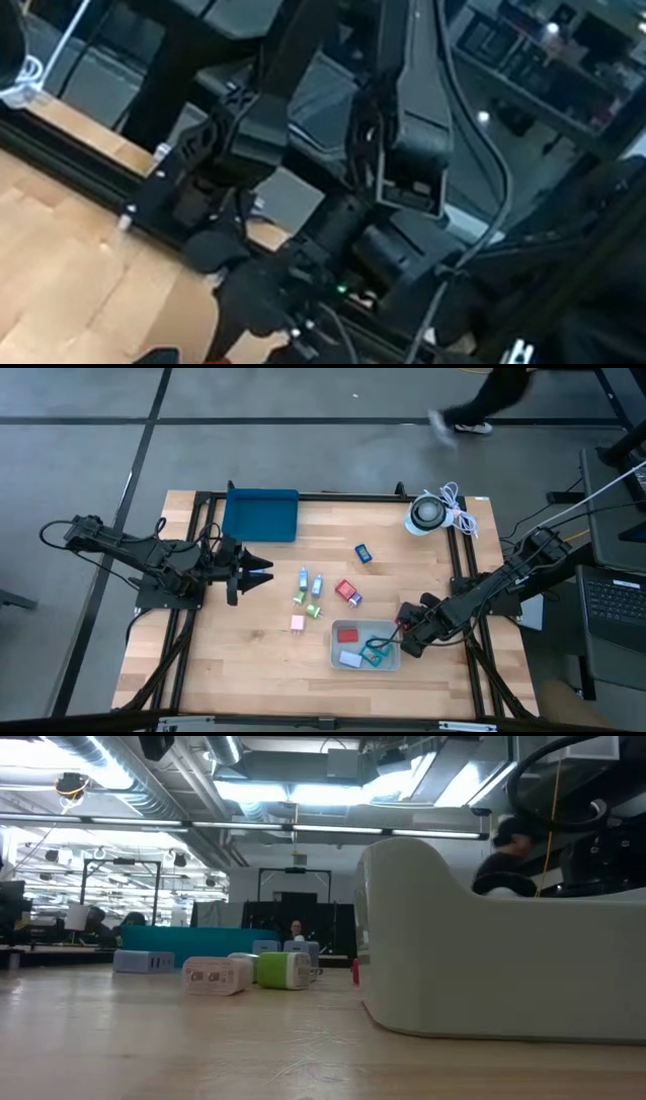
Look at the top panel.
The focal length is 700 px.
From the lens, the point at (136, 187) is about 76.1 cm away.
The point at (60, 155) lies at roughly 74.0 cm from the camera.
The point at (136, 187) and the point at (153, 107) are 40.1 cm apart.
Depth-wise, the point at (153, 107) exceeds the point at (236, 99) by 44.7 cm.
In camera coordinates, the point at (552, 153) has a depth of 374.7 cm.
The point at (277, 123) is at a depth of 68.0 cm.
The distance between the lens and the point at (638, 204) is 68.6 cm.
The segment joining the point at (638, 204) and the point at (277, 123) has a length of 34.8 cm.
